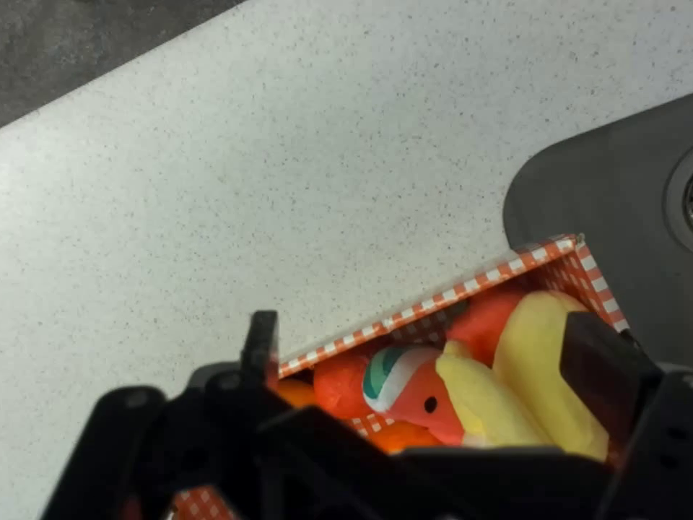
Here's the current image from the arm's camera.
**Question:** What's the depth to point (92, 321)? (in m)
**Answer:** It's about 0.400 metres away.

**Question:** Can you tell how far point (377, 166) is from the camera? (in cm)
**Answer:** About 33.5 centimetres from the camera.

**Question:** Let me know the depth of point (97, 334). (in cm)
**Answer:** Its depth is about 40.2 centimetres.

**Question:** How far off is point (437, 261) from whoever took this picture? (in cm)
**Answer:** 34.1 centimetres from the camera.

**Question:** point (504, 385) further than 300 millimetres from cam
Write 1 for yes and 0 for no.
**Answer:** 0

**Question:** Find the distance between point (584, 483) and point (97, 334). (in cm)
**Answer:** Straight line: 39.0 centimetres.

